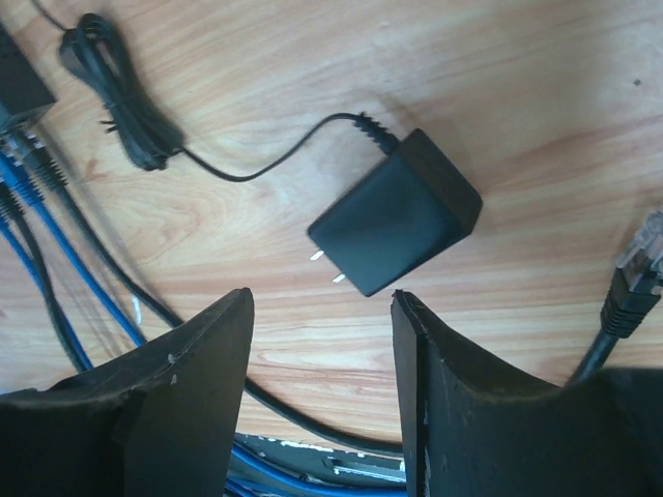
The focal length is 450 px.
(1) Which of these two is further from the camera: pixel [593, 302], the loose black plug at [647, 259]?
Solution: pixel [593, 302]
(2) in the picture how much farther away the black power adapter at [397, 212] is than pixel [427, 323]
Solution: about 3.4 cm
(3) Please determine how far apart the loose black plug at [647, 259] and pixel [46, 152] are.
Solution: about 26.6 cm
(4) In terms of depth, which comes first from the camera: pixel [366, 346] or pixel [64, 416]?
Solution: pixel [64, 416]
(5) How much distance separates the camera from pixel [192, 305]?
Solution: about 26.2 cm
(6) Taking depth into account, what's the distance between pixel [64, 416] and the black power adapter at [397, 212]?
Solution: about 11.0 cm
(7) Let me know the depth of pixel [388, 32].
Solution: about 13.6 cm
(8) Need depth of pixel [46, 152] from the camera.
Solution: about 23.0 cm
